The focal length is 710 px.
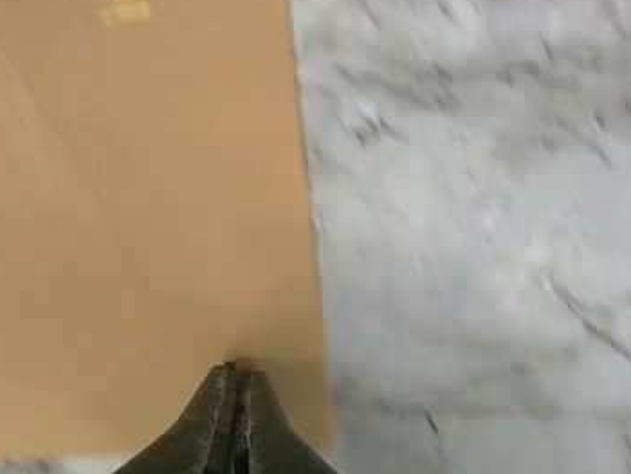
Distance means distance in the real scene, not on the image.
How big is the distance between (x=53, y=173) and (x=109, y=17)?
0.032m

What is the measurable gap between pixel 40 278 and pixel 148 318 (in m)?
0.024

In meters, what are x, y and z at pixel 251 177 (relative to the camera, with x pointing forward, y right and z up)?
(0.136, -0.012, 0.011)

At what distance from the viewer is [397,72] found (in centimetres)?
13.1

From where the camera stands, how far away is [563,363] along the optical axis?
14.8cm

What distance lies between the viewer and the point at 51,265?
5.66 inches

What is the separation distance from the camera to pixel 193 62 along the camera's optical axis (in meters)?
0.130

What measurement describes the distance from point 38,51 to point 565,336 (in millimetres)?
117

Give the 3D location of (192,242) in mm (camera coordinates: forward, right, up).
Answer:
(140, -25, -1)

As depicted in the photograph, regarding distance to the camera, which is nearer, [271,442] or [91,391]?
[271,442]

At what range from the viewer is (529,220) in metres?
0.139

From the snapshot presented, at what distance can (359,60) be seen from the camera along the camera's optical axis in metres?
0.131

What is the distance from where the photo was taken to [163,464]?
91mm

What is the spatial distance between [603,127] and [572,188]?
0.012 metres

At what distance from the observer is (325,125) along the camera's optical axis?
13.5 centimetres

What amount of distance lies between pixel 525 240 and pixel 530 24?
0.130 feet

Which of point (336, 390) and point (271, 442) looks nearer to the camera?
point (271, 442)

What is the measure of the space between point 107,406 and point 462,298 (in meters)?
0.081

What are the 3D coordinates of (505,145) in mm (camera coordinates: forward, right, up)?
(135, 35, 17)

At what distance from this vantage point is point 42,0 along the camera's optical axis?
0.419 ft

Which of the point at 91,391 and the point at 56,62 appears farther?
the point at 91,391

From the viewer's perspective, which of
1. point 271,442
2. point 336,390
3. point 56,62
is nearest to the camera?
point 271,442

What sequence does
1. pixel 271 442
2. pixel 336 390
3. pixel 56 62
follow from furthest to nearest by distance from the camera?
pixel 336 390, pixel 56 62, pixel 271 442
